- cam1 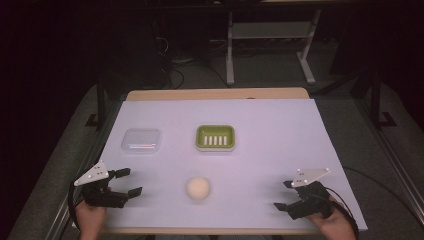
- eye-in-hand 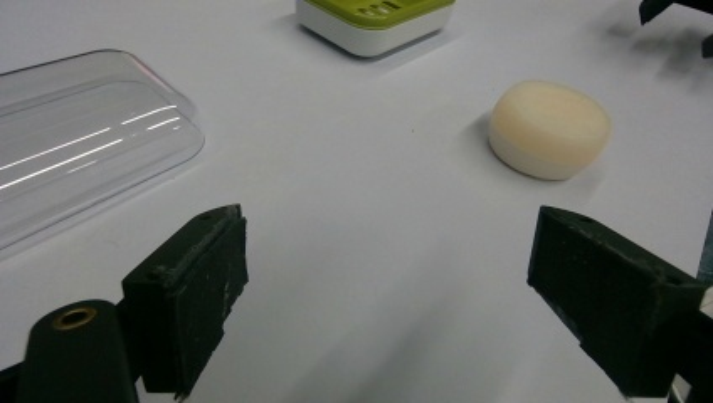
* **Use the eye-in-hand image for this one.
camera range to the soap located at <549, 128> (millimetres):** 208
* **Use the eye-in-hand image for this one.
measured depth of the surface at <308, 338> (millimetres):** 148
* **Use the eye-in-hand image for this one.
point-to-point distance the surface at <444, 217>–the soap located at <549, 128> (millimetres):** 81
